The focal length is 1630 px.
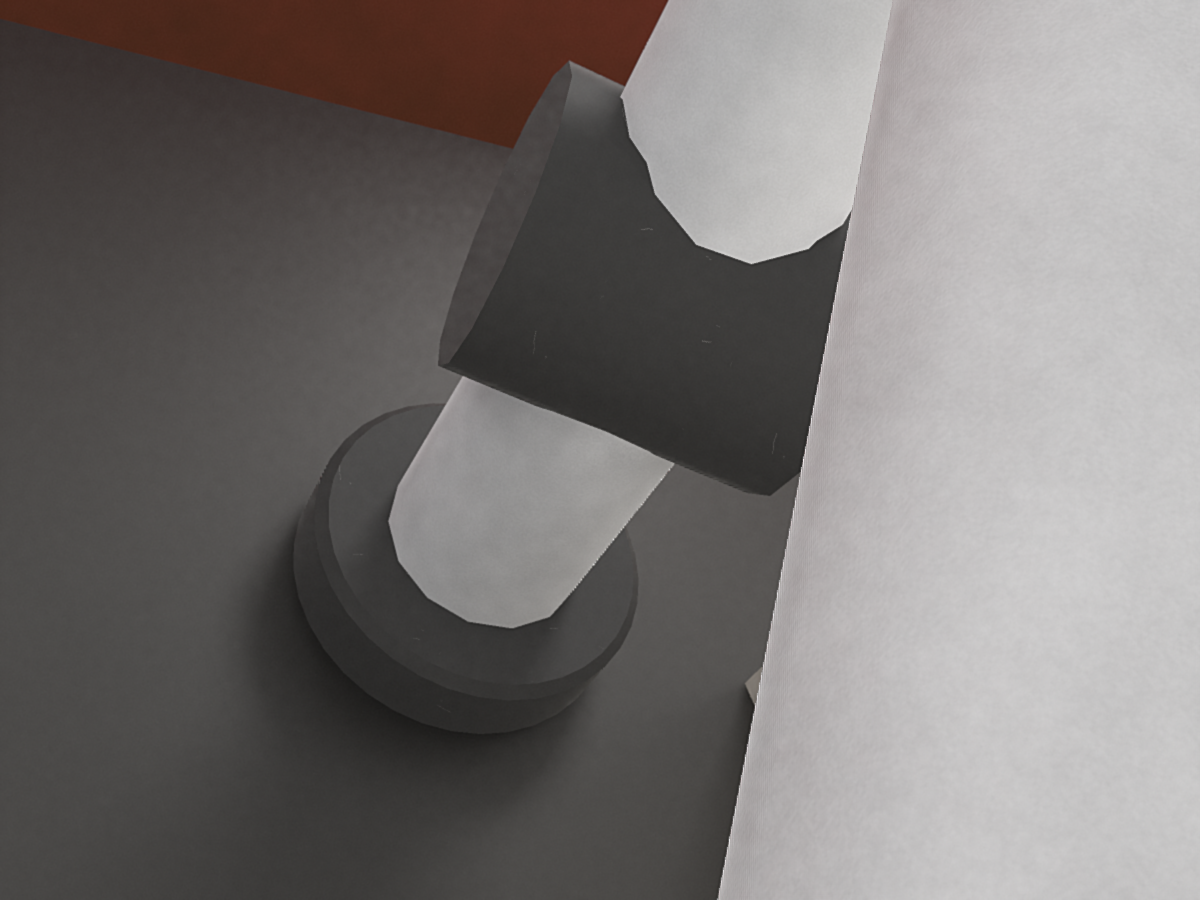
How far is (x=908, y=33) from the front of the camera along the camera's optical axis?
0.237m

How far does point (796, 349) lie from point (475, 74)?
0.628 metres

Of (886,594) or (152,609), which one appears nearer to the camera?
(886,594)

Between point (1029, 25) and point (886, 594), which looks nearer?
point (886, 594)

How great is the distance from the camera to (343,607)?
1.849 ft

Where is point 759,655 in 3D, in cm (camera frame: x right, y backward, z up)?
(6.6, -67.1, -8.4)

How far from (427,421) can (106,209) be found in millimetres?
164

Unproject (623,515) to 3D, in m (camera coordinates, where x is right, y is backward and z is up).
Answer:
(0.008, -0.540, -0.022)

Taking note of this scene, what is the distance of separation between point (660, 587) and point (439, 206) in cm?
20.8

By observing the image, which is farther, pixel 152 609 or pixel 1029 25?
pixel 152 609

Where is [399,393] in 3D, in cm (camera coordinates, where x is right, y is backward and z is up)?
(-8.2, -67.0, 2.3)

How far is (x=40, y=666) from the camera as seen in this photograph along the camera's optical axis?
0.538m

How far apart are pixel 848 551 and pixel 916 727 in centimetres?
2.7

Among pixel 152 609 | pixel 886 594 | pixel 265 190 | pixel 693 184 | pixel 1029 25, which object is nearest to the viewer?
pixel 886 594

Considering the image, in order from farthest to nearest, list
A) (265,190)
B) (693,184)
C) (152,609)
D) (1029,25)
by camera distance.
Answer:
(265,190)
(152,609)
(693,184)
(1029,25)

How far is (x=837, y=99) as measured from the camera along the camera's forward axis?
1.403 feet

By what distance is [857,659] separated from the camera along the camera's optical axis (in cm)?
17.7

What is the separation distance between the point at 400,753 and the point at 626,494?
132mm

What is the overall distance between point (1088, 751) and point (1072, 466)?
32 mm

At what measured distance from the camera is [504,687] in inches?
22.38

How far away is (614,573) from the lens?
24.31 inches

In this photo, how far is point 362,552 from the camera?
57.5 cm

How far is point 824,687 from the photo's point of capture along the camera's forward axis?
18.0cm
